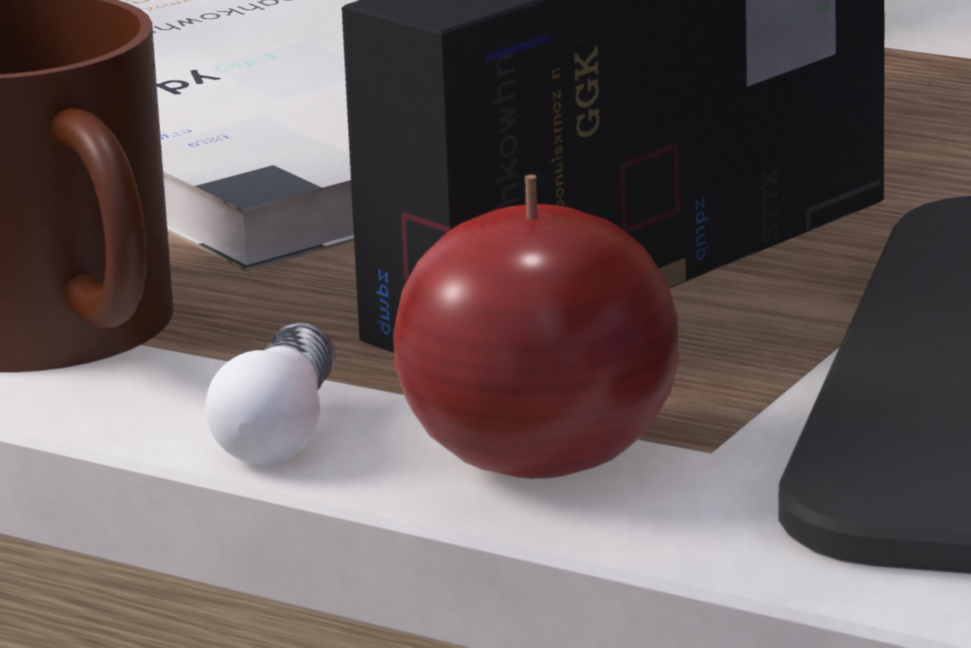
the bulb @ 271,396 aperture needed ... 0.026 meters.
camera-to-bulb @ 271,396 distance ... 0.870 meters.
